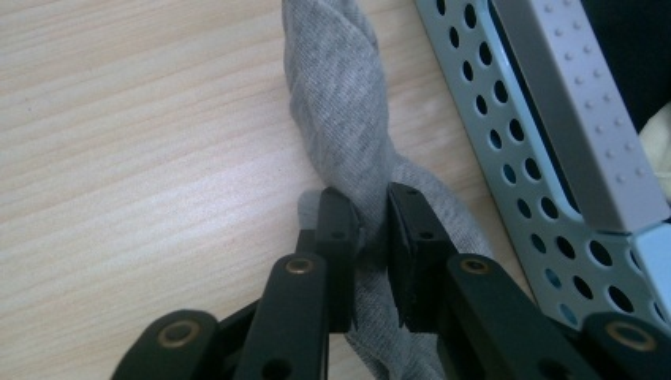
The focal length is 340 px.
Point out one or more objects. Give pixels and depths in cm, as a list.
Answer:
- basket wall (543, 152): 11.1 cm
- sock (341, 119): 9.1 cm

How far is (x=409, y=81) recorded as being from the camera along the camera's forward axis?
16.0cm

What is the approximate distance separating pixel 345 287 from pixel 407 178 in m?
0.064

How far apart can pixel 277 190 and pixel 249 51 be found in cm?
6.4

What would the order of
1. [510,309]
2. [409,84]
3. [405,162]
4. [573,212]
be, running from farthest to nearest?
[409,84]
[405,162]
[573,212]
[510,309]

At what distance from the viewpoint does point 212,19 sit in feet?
0.505

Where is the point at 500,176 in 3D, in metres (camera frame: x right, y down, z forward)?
(0.069, -0.006, 0.143)

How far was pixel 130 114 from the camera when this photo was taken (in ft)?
0.485

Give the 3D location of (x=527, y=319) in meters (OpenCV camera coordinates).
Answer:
(0.031, 0.021, 0.055)

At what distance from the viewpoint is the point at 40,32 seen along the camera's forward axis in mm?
147

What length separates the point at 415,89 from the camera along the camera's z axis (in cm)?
16.0

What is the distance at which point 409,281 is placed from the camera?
78mm

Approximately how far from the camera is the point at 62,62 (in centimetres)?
14.7

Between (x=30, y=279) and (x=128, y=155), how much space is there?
0.063m

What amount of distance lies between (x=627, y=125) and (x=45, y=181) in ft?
0.653

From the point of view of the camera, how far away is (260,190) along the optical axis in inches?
5.92

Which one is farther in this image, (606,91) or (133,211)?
(133,211)

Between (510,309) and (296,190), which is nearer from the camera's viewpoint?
(510,309)
